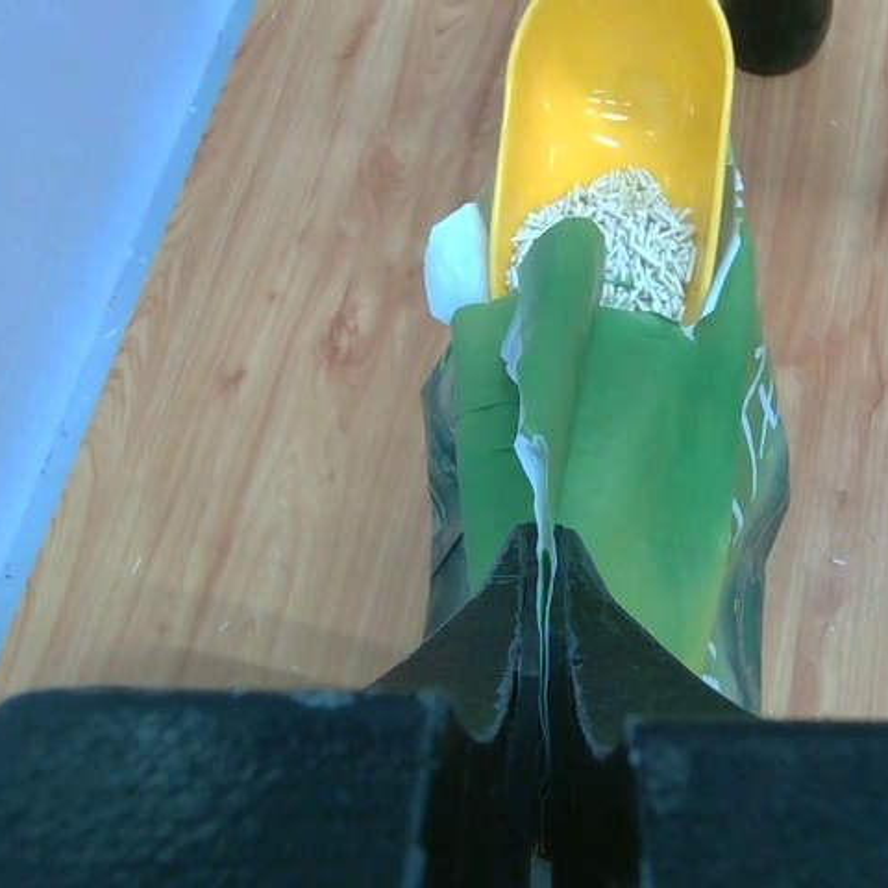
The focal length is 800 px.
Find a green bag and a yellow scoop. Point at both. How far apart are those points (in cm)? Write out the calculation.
Green bag: pixel (600, 407), depth ≈ 16.9 cm
Yellow scoop: pixel (622, 63), depth ≈ 21.3 cm
Offset in the image plane ≈ 9.5 cm
Depth offset = 21.3 - 16.9 = 4.4 cm
Distance = √(offset in the image plane² + depth offset²) = √(9.5² + 4.4²) = 10.5 cm
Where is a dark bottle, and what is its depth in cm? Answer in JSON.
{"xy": [790, 41], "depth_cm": 46.0}
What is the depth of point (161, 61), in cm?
55.0
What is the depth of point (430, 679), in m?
0.08
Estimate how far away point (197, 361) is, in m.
0.49
